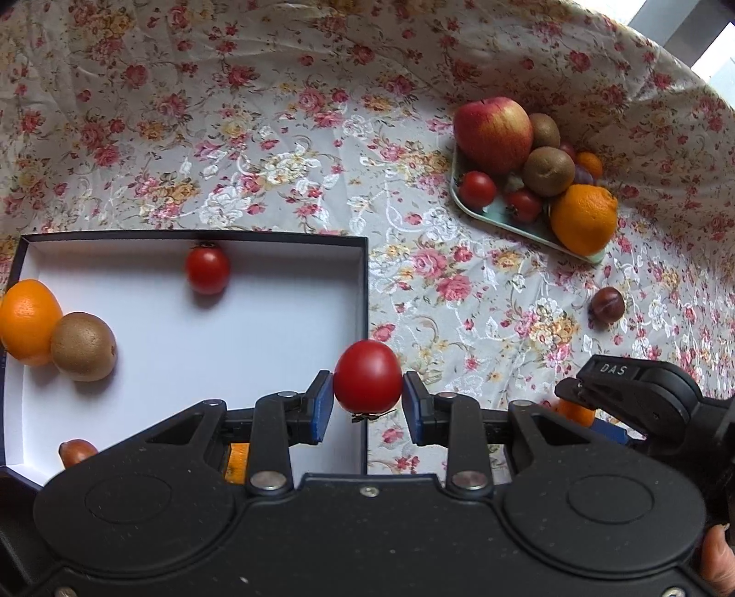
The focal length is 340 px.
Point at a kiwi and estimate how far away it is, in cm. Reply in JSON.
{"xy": [82, 343], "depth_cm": 17.6}
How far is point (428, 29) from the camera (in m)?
0.267
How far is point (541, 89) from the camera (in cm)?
28.1
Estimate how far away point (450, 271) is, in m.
0.277
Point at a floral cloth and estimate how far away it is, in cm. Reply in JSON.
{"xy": [264, 115], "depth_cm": 29.8}
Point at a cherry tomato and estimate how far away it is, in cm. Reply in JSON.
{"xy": [368, 380], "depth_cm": 13.5}
